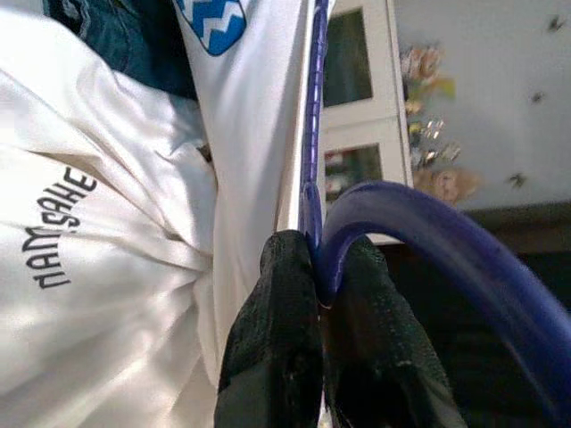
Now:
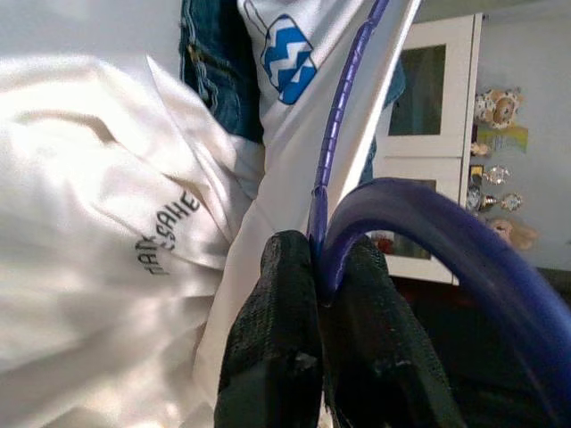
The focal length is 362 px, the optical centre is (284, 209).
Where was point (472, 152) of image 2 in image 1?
[407, 111]
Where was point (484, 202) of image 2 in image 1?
[427, 157]
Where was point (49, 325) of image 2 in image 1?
out of view
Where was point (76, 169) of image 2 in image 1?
out of view
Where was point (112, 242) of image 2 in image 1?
out of view
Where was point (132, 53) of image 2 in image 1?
out of view
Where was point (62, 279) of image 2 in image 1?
out of view
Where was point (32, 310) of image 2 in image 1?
out of view
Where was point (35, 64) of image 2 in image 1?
out of view
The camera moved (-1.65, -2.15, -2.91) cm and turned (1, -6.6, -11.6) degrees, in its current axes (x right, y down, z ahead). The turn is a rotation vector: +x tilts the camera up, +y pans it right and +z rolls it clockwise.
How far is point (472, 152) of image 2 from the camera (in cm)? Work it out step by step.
In image 1: (407, 111)
Lens distortion: small
Corrected for the turn = (407, 111) rotated by (-1, 6.6, 11.6) degrees = (473, 145)
Disparity in y = 145 − 152 = -7 px, too small to triangulate
Depth ≈ 123.6 cm
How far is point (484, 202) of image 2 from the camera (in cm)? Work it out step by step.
In image 1: (427, 157)
Lens distortion: small
Corrected for the turn = (427, 157) rotated by (-1, 6.6, 11.6) degrees = (485, 196)
Disparity in y = 196 − 202 = -6 px, too small to triangulate
Depth ≈ 127.8 cm
